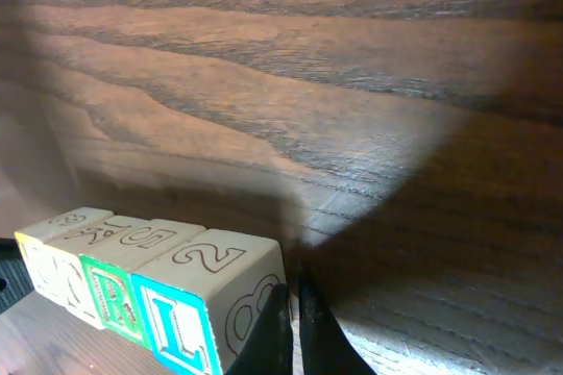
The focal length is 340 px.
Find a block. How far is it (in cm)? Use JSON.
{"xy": [203, 286], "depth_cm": 8.1}
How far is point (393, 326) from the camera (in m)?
0.085
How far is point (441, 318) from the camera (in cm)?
7.7
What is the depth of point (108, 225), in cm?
12.8
